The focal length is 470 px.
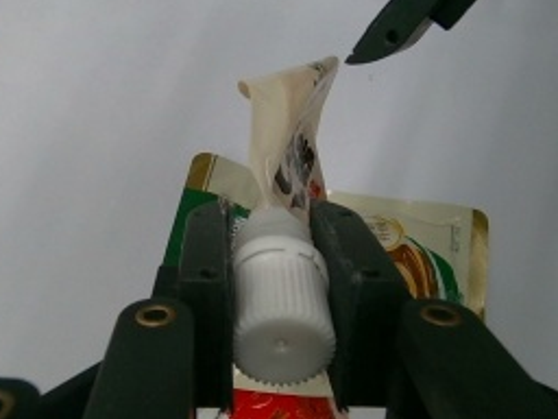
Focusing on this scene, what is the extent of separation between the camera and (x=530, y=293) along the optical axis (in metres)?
0.274

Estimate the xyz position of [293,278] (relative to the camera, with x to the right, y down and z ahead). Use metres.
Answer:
(0.002, 0.013, 0.089)

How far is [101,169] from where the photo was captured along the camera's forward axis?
31.6 centimetres

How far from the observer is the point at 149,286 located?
0.940ft

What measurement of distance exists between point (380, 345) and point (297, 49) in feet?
0.957

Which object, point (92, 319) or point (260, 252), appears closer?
point (260, 252)

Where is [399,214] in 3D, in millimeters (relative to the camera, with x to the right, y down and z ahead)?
(70, 3, 291)

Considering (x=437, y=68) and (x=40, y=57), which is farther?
(x=40, y=57)

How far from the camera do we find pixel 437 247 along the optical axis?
0.914 ft

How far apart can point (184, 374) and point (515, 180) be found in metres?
0.283

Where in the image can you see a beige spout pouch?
(293, 149)

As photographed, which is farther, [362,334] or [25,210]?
[25,210]

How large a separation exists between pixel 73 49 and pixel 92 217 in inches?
5.67

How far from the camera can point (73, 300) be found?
0.939 ft

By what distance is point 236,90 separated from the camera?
1.086 feet

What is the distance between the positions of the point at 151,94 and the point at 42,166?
0.094m

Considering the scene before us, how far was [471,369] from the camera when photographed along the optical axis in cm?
6.4

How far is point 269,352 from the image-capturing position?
85mm
